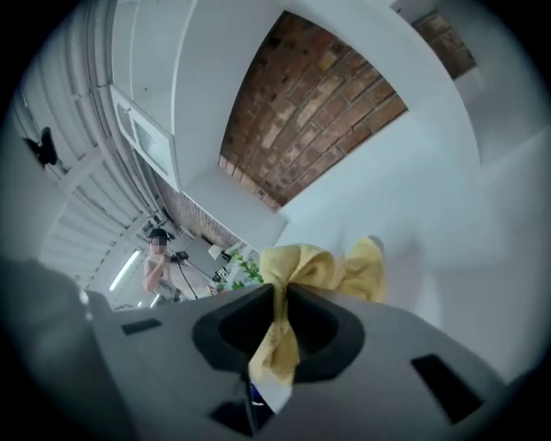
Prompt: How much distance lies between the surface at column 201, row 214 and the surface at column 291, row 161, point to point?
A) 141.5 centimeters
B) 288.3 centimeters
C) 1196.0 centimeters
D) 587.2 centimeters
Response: A

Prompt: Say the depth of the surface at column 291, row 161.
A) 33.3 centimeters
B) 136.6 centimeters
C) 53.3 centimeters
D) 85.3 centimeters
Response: C

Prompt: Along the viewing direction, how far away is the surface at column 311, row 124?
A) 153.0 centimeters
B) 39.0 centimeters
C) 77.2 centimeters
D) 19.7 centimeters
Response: B

